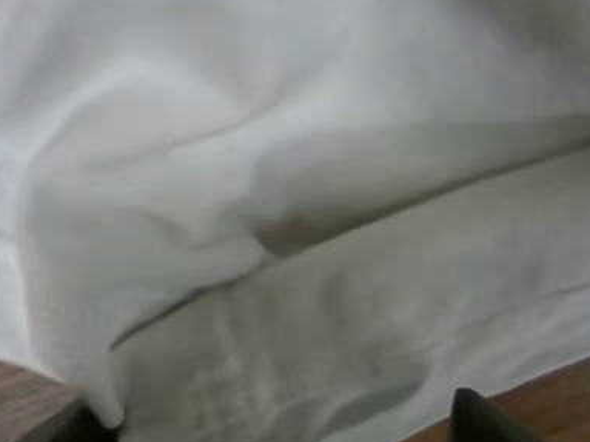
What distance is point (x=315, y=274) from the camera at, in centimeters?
Roughly 11.0 centimeters.
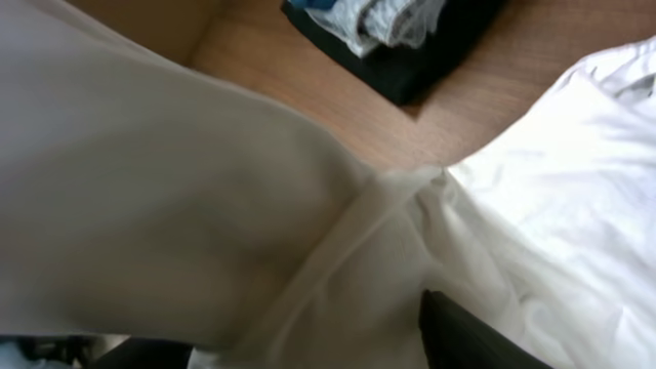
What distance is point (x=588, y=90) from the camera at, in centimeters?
Roughly 22.5 centimeters.
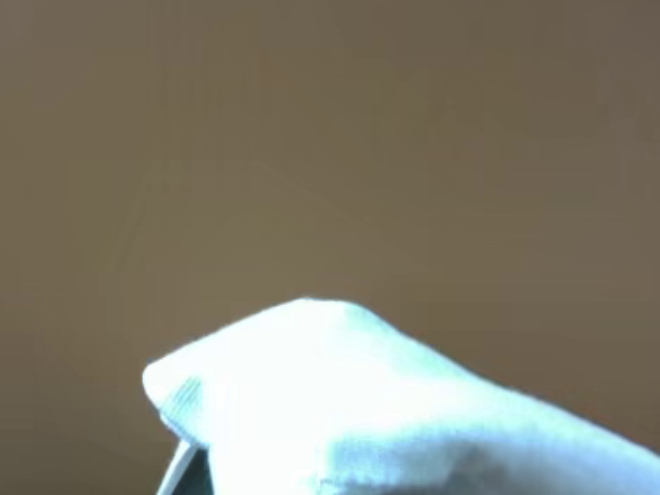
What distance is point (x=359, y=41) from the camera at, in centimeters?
Roughly 27.8 centimeters.
